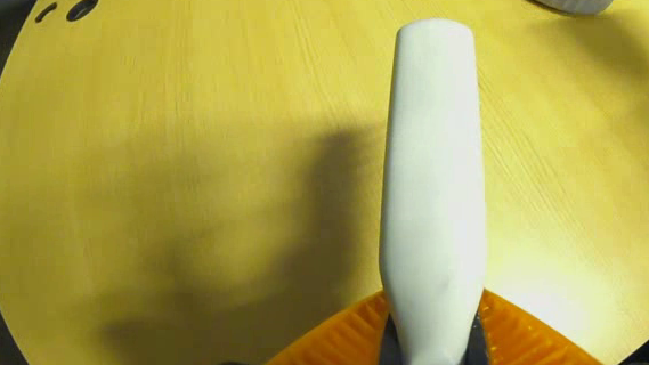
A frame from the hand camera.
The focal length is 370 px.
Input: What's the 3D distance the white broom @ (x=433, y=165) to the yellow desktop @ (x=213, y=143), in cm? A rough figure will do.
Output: 18 cm
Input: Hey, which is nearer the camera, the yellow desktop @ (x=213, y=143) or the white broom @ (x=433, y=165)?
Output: the white broom
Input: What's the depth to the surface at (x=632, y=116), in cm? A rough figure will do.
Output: 21 cm
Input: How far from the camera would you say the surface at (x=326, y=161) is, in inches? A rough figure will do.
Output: 9 in
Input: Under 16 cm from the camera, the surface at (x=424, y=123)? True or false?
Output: true
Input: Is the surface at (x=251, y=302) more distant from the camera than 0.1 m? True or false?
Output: true
